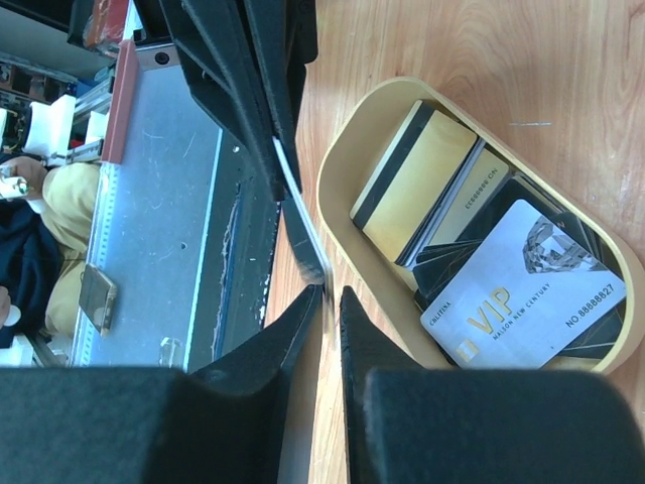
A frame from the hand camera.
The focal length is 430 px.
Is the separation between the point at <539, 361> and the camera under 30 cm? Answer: yes
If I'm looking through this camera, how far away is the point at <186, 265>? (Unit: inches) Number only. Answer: 19.5
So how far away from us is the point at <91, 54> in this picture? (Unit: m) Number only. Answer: 3.695
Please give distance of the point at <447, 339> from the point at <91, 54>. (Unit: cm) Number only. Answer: 432.1
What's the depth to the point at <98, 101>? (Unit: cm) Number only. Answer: 83.5
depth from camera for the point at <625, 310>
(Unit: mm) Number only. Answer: 155
